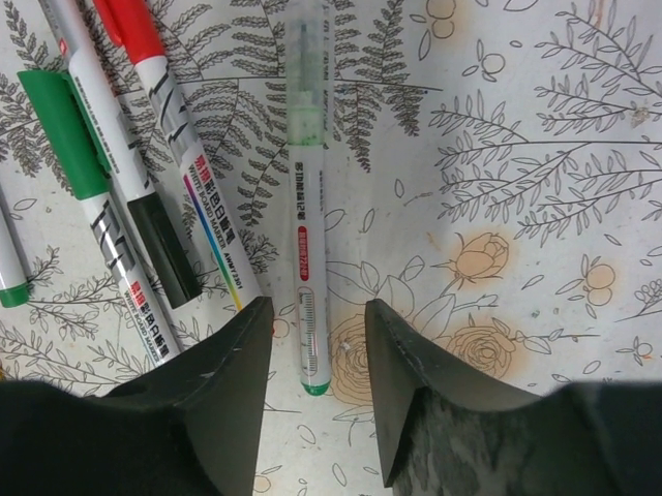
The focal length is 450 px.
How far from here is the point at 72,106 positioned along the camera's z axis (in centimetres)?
14.0

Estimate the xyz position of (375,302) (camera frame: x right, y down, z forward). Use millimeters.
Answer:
(14, 17, 141)

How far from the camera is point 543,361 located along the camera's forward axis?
0.174m

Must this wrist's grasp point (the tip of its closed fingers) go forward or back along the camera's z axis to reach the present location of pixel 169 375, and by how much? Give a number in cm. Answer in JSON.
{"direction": "back", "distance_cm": 6.8}

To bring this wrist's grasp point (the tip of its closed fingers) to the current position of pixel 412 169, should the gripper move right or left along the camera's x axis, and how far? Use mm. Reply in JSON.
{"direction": "right", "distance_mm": 32}

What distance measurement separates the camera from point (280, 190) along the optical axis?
155 millimetres

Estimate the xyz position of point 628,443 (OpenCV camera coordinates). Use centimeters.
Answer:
(2.1, 1.4, 3.2)

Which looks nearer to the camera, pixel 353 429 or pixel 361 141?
pixel 361 141

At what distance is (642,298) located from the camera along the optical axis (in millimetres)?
166

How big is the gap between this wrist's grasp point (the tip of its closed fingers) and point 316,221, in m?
0.029

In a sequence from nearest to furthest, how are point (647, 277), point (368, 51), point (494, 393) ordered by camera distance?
1. point (494, 393)
2. point (368, 51)
3. point (647, 277)

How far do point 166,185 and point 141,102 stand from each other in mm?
28

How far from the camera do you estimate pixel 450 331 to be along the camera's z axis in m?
0.170

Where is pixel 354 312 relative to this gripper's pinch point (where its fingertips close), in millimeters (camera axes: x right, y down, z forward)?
(13, 4, 19)

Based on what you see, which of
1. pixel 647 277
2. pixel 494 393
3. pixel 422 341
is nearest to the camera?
pixel 494 393

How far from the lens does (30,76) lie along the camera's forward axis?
0.440 ft

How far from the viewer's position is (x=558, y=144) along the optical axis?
0.493 ft

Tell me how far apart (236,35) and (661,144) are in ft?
0.472

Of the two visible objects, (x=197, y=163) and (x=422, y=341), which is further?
(x=197, y=163)

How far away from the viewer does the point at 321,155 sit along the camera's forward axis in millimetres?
150

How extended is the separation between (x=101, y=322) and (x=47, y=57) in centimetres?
9.5

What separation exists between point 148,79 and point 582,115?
140 mm

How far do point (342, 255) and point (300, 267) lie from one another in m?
0.016

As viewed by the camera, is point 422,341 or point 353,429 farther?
point 353,429

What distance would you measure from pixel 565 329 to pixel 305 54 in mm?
136

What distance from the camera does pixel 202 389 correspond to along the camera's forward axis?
0.073 meters

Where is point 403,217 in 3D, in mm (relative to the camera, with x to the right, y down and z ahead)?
(25, -11, 157)
